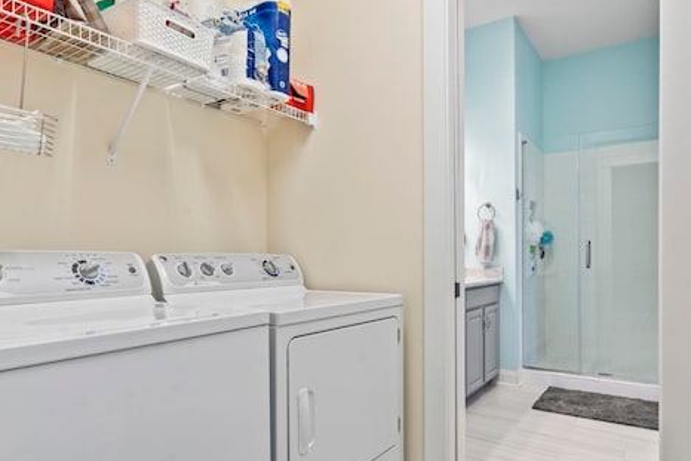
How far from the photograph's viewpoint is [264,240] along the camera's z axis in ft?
6.90

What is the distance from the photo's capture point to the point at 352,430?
1.34m

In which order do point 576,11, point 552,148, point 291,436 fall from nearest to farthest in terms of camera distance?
point 291,436
point 576,11
point 552,148

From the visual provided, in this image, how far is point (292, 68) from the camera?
208 centimetres

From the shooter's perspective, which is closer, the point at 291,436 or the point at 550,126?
the point at 291,436

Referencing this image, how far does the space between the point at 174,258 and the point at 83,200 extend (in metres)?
0.33

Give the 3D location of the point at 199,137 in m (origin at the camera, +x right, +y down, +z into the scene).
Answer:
(-0.58, -0.37, 1.88)

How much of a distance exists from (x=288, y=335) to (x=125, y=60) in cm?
99

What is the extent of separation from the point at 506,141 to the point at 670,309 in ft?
8.11

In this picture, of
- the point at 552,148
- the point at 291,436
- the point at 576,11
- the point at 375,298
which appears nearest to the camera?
the point at 291,436

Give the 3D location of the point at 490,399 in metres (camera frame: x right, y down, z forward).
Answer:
(1.03, 1.20, 3.03)

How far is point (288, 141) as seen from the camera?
2.06 meters

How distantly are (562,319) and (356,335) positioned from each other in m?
2.94

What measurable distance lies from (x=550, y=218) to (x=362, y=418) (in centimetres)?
305

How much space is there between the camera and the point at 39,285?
124cm

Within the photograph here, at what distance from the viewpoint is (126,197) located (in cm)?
164

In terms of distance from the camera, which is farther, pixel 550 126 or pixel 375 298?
pixel 550 126

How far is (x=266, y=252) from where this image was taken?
2.11 meters

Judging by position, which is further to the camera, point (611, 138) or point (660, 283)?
point (611, 138)

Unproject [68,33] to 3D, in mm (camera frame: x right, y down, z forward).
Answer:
(-744, -530, 1318)

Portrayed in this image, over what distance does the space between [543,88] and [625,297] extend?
201 centimetres

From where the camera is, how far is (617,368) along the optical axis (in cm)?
329

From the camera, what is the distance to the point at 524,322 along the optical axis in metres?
3.44
